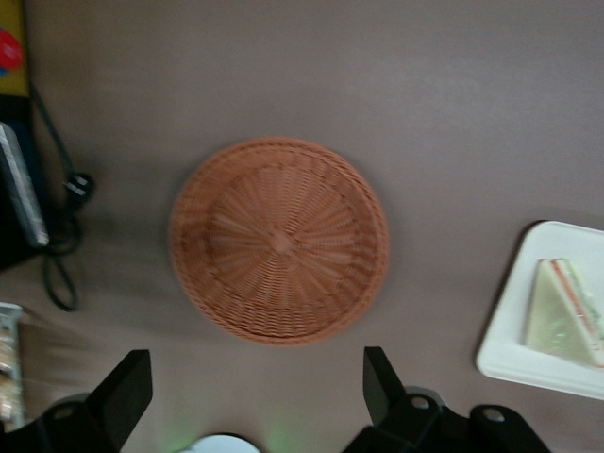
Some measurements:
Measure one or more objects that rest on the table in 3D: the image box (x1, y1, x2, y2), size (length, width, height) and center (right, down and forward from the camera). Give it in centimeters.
brown wicker basket: [171, 138, 389, 345], [28.6, 28.3, 5.4], [-3.0, 2.4, 51.7] cm

